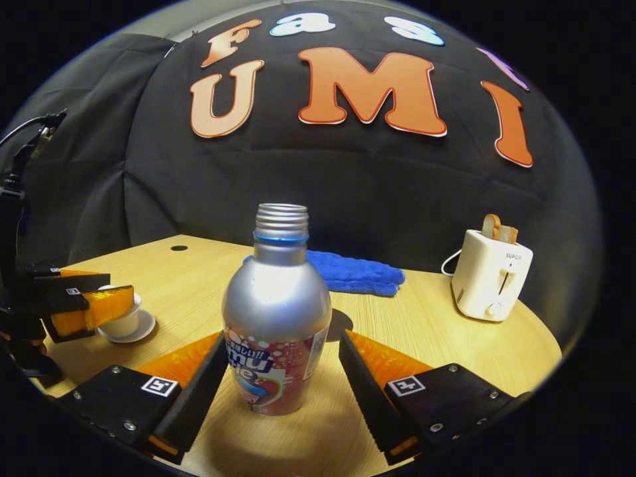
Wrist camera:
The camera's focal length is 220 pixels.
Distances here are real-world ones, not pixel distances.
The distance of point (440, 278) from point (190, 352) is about 562 millimetres.
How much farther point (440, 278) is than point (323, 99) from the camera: 74 millimetres.
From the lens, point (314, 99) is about 417 millimetres away.
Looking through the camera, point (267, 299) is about 89 millimetres away.
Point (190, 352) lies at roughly 93 millimetres from the camera.
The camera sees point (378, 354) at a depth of 109 millimetres.
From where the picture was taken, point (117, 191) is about 527 millimetres away.
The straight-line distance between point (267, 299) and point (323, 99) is 528 millimetres.
